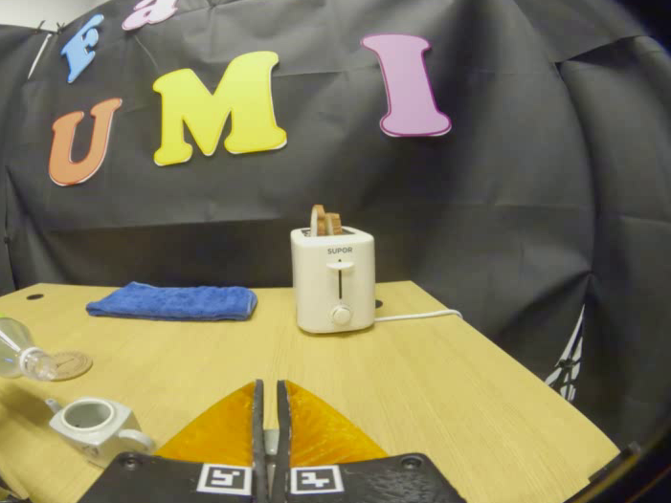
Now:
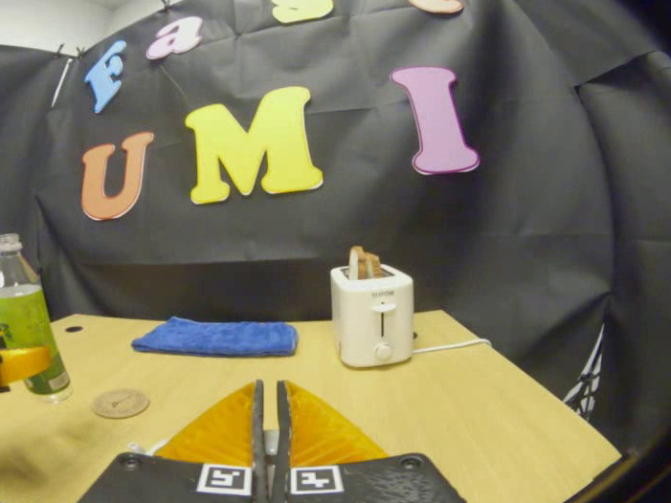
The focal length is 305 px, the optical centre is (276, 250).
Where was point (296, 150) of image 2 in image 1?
[260, 111]
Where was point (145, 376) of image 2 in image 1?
[96, 339]
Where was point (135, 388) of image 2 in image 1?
[83, 351]
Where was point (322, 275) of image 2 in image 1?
[283, 238]
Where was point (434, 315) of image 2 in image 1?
[401, 285]
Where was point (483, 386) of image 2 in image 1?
[452, 356]
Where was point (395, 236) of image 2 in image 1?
[360, 199]
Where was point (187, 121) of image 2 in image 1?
[154, 86]
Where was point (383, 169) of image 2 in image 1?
[349, 131]
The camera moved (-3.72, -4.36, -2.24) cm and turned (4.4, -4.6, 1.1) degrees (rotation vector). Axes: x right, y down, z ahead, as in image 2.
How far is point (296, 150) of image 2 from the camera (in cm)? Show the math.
Match in image 1: (260, 111)
Lens distortion: too large to triangulate
Estimated depth ≈ 69.4 cm
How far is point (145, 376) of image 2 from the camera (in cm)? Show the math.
Match in image 1: (96, 339)
Lens distortion: too large to triangulate
Estimated depth ≈ 46.4 cm
